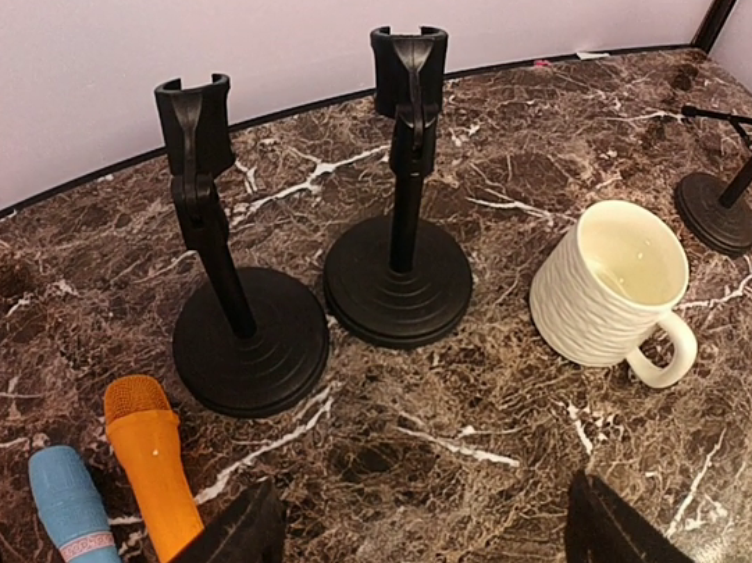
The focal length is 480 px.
1. A tight bounding box around the orange microphone at [142, 421] must grow to also include the white mug. Which side edge has to be pushed outward, the left or right one?
right
2. Which side of the frame, right or left, would you cut away to lose the orange microphone at [142, 421] while keeping the white mug?
left
3. If this picture were rotated 90 degrees counterclockwise, which of the orange microphone at [142, 421] or the white mug would be further left?
the white mug
